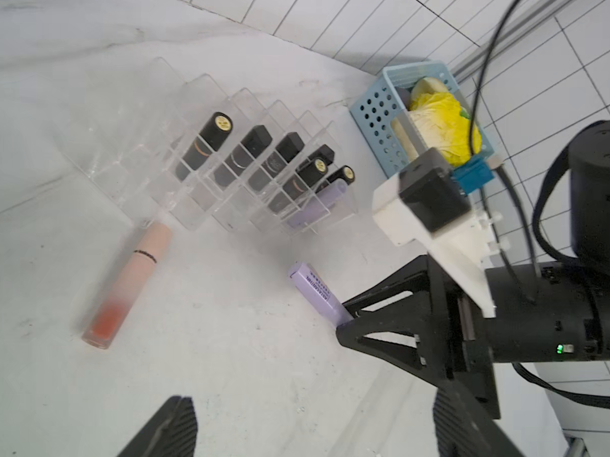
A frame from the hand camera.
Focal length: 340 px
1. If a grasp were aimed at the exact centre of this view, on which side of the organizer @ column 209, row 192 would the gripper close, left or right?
Right
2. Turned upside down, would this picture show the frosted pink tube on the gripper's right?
Yes
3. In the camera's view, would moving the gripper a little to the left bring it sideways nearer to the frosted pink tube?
Yes
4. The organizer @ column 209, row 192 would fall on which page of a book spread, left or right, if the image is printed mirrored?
Right
